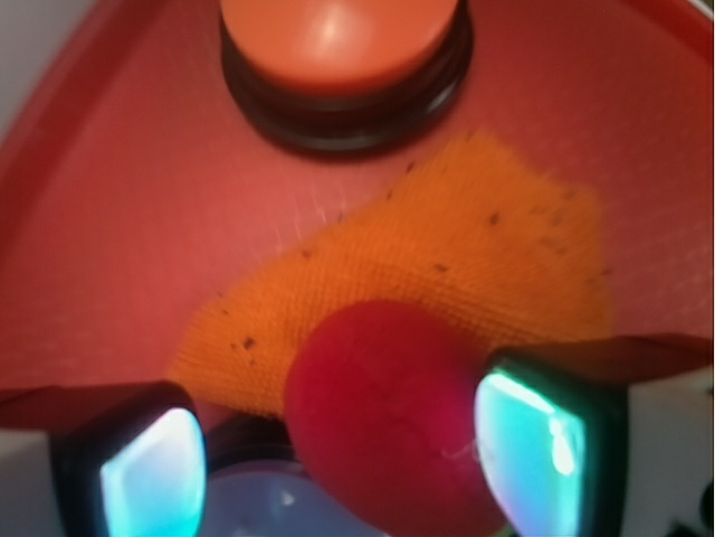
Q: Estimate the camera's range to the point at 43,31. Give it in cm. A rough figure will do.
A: Approximately 14 cm.
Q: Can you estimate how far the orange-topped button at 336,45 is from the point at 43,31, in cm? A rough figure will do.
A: My estimate is 14 cm.
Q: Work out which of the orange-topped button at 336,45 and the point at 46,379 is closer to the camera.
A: The orange-topped button at 336,45 sits closer.
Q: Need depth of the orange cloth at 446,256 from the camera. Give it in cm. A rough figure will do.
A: It's 9 cm away.
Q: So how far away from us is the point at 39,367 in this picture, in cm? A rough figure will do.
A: 13 cm, roughly.
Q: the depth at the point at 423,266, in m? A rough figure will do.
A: I'd estimate 0.09 m.
